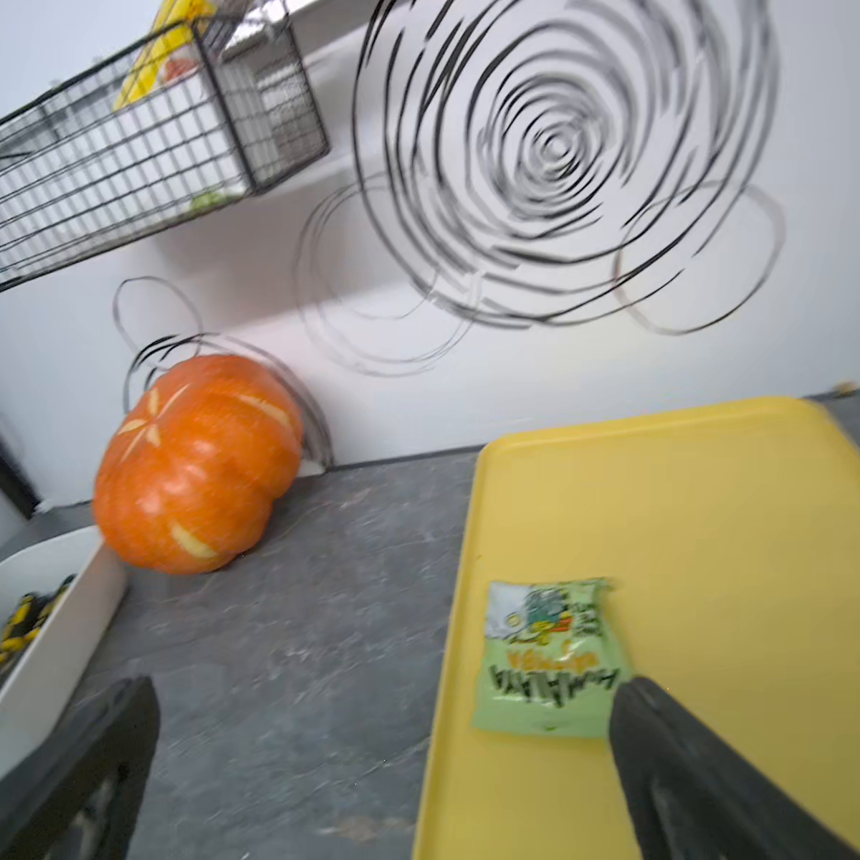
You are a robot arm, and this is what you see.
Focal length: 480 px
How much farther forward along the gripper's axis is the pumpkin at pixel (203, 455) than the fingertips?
about 0.31 m
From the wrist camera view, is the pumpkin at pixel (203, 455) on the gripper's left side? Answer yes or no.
yes
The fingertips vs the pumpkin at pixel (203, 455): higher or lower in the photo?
lower
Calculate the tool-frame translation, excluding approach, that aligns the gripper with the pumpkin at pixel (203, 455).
left 0.16 m and down 0.12 m
